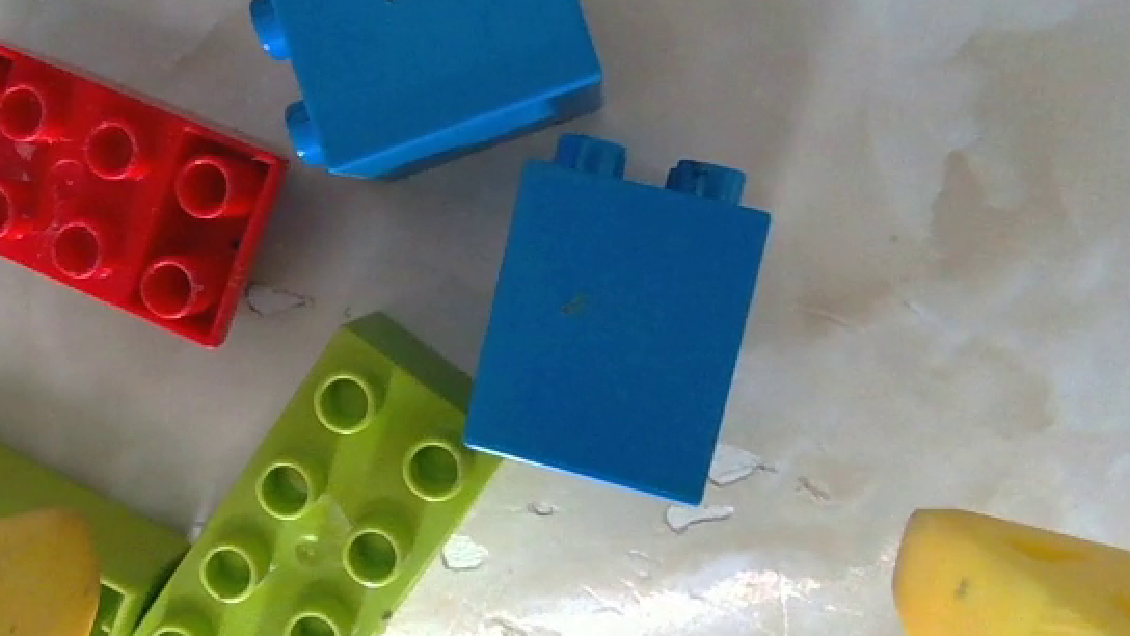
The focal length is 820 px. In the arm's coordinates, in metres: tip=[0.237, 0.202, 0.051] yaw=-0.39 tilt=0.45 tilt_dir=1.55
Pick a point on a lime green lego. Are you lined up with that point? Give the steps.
Lime green lego: at (360, 483)
Spot straight below the gripper: (541, 446)
Error right in the image ~ -0.026 m
Error up in the image ~ -0.001 m
Image right, in the arm's axes = (cos(yaw), sin(yaw)) = (cos(-0.39), sin(-0.39)) = (0.925, -0.380)
Image up, in the arm's axes = (-sin(yaw), cos(yaw)) = (0.380, 0.925)
Move = error right * image right + error up * image up = -0.026 * (0.925, -0.380) + (-0.001) * (0.380, 0.925) = (-0.024, 0.009) m
New position = tip + move = (0.237, 0.202) + (-0.024, 0.009) = (0.213, 0.211) m
Distance to move = sqrt((-0.024)**2 + 0.009**2) = 0.026 m
Lined up (within 0.02 m)? 0.026 >= 0.02, so no
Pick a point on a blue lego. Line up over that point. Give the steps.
Blue lego: at (424, 15)
Spot straight below the gripper: (541, 446)
Error right in the image ~ -0.012 m
Error up in the image ~ 0.064 m
Image right, in the arm's axes = (cos(yaw), sin(yaw)) = (cos(-0.39), sin(-0.39)) = (0.925, -0.380)
Image up, in the arm's axes = (-sin(yaw), cos(yaw)) = (0.380, 0.925)
Move = error right * image right + error up * image up = -0.012 * (0.925, -0.380) + 0.064 * (0.380, 0.925) = (0.013, 0.064) m
New position = tip + move = (0.237, 0.202) + (0.013, 0.064) = (0.250, 0.266) m
Distance to move = sqrt(0.013**2 + 0.064**2) = 0.065 m
Lined up to begin with (within 0.02 m)? 0.065 >= 0.02, so no
